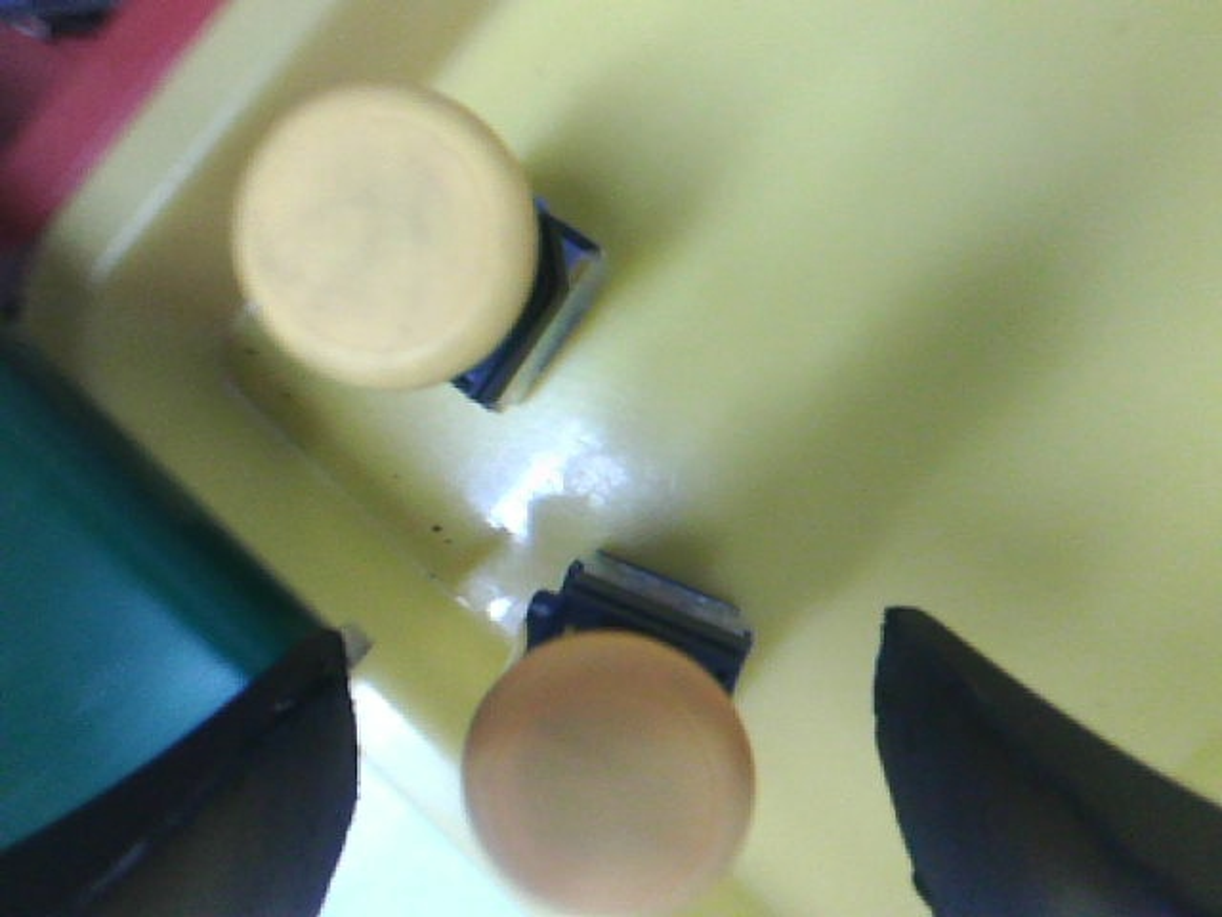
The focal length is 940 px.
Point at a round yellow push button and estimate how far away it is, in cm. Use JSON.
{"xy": [388, 230], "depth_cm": 12.0}
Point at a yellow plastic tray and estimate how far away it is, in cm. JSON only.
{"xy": [898, 352], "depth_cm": 18.9}
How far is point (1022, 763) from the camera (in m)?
0.080
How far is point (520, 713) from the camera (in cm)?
12.3
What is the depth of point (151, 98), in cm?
17.0
